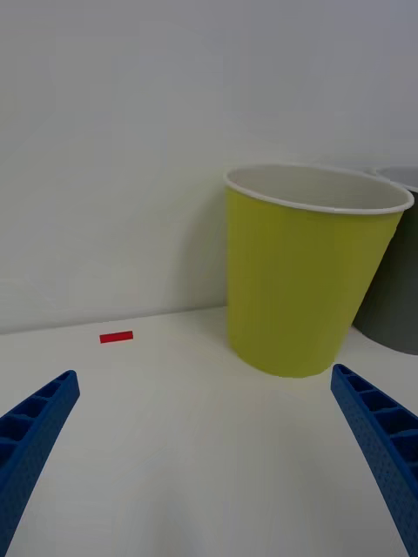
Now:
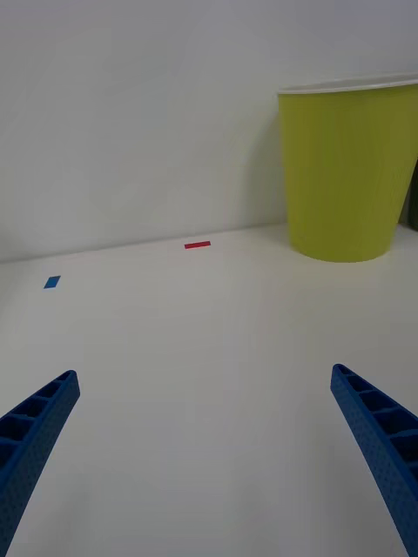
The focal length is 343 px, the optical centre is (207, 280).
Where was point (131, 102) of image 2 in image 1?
[34, 163]
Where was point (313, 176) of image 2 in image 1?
[264, 287]
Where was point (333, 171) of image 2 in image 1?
[287, 286]
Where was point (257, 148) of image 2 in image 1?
[194, 228]
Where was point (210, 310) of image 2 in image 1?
[131, 469]
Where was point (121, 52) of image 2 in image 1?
[20, 100]
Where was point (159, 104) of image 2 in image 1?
[73, 170]
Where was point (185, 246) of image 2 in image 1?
[101, 338]
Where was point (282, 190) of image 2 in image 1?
[220, 272]
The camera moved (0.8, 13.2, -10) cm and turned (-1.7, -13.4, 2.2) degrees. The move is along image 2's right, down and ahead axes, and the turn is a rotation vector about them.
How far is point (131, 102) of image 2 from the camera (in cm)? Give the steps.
In image 1: (34, 163)
Lens distortion: small
With the camera's turn undone = (34, 163) rotated by (1.7, 13.4, -2.2) degrees = (120, 167)
Parallax in y = 167 − 102 = 65 px
Pixels from centre = 167 − 280 = -113 px
Depth = (focal length × move down − pixels from centre × move ahead) ÷ parallax = (343 × 13.2 − (-113) × (-10)) ÷ 65 = (4527.6 − 1130) ÷ 65 = 3397.6 ÷ 65 = 52.3 cm
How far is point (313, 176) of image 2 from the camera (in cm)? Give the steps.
In image 1: (264, 287)
Lens distortion: small
With the camera's turn undone = (264, 287) rotated by (1.7, 13.4, -2.2) degrees = (351, 273)
Parallax in y = 273 − 176 = 97 px
Pixels from centre = 273 − 280 = -7 px
Depth = (focal length × move down − pixels from centre × move ahead) ÷ parallax = (343 × 13.2 − (-7) × (-10)) ÷ 97 = (4527.6 − 70) ÷ 97 = 4457.6 ÷ 97 = 46.0 cm
